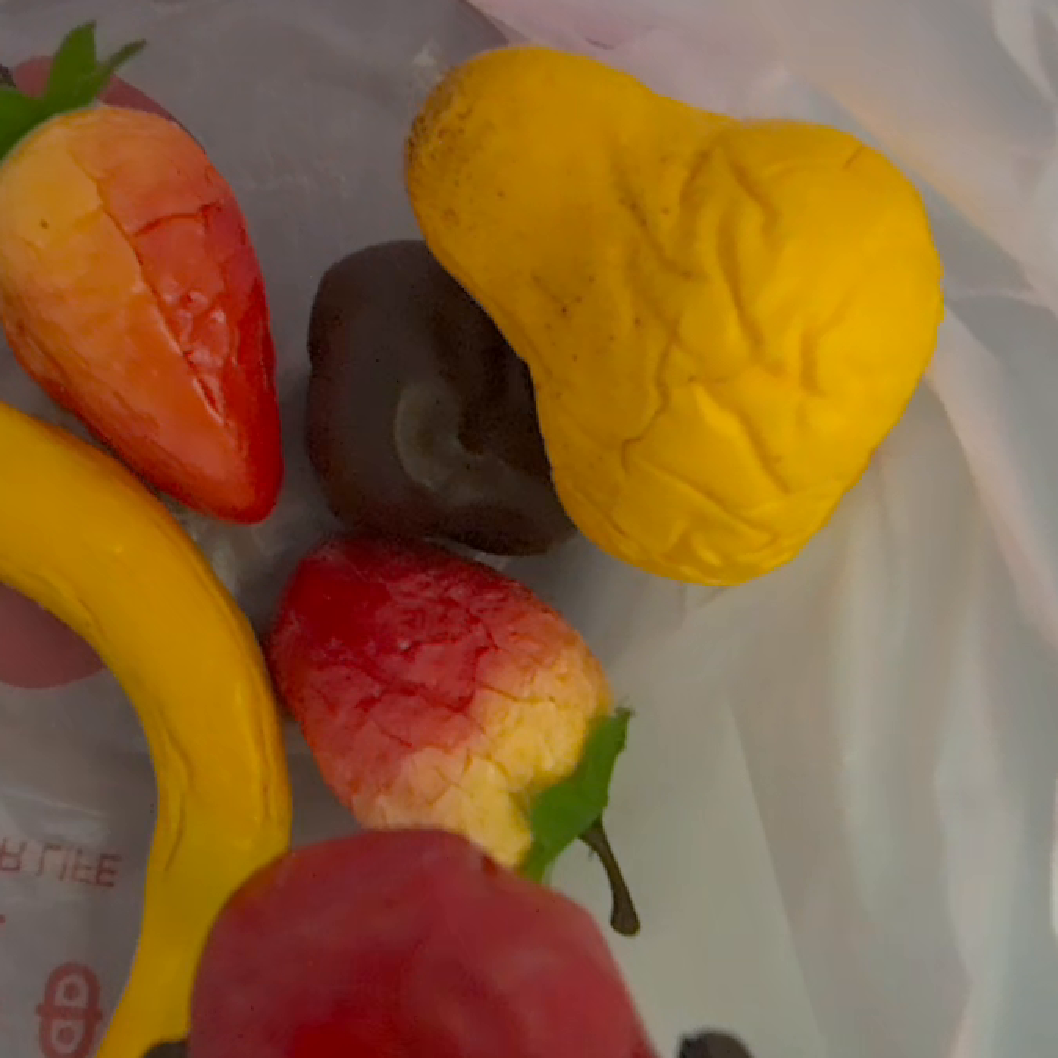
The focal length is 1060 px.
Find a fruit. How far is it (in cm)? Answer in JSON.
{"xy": [706, 268], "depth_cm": 13.6}
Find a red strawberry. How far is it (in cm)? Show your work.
Pixel: (444, 687)
Endpoints: (270, 631), (610, 773)
Span in the image = sqrt((610 - 270)^2 + (773 - 631)^2) = 368 px
True span: about 6.6 cm
Depth = focal length * true span / span in the image = 1060 * 6.6 / 368 = 19.0 cm
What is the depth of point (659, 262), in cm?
14.0
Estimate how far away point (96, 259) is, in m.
0.173
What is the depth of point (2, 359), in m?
0.210
